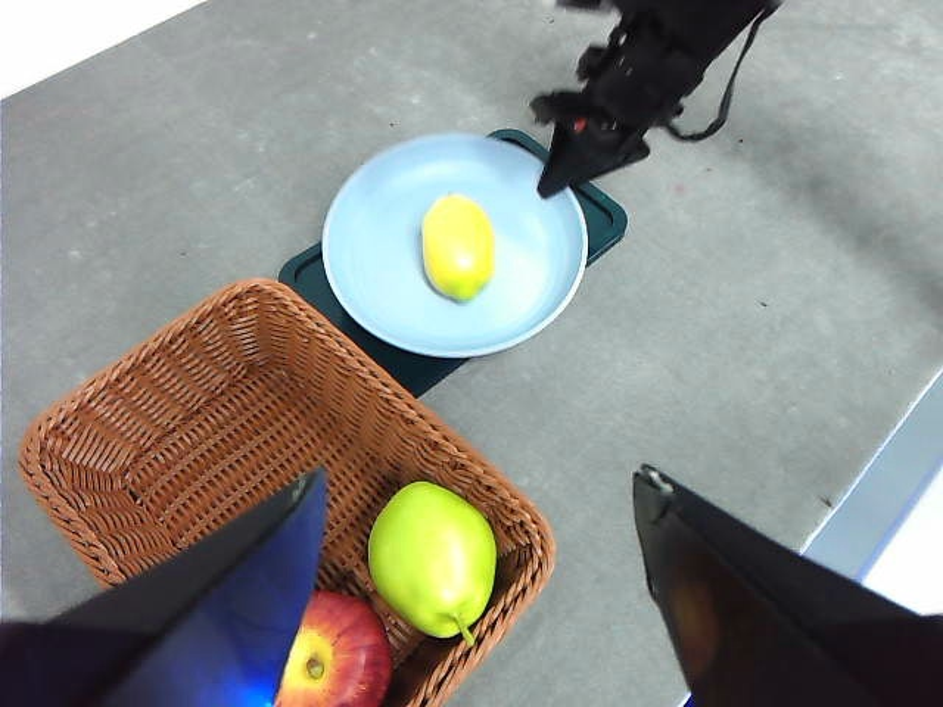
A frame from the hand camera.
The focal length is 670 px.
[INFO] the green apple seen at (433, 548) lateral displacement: Left: 3 centimetres.
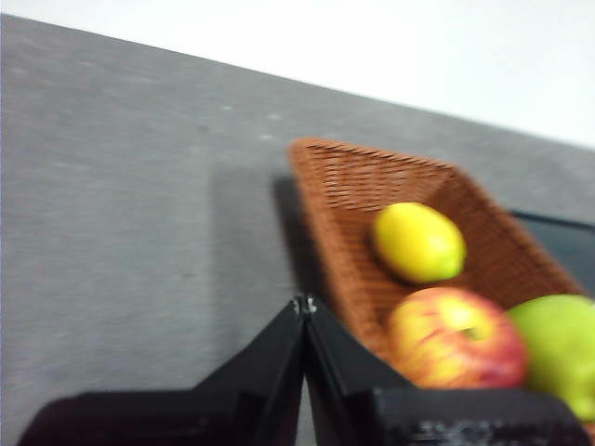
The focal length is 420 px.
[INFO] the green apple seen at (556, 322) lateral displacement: Right: 14 centimetres.
